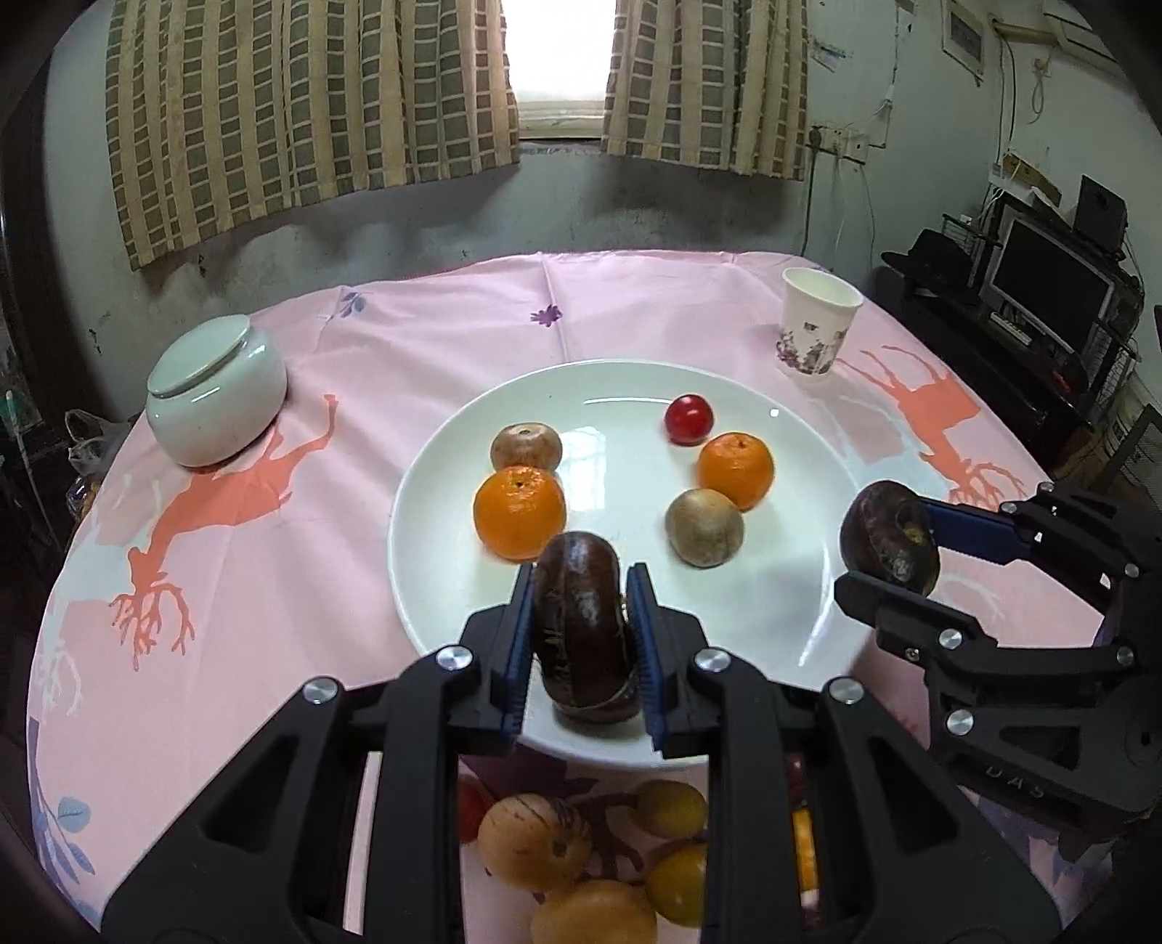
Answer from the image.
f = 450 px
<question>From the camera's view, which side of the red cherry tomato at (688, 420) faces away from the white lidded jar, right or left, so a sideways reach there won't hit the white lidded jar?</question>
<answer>right</answer>
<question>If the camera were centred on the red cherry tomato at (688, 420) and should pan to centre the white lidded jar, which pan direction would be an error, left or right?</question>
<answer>right</answer>
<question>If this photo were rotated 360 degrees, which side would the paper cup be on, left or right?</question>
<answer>right</answer>
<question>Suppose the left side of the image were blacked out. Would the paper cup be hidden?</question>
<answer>no</answer>
